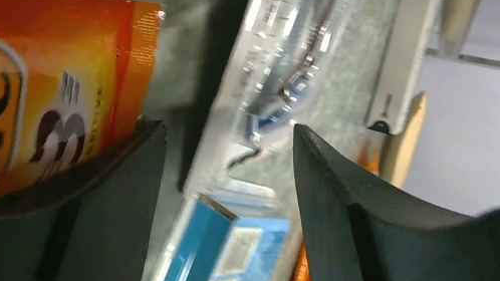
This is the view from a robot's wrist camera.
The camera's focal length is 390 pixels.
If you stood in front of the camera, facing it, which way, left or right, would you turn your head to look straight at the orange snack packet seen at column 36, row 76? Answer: right
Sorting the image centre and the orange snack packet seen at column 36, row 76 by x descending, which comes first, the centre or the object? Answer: the centre
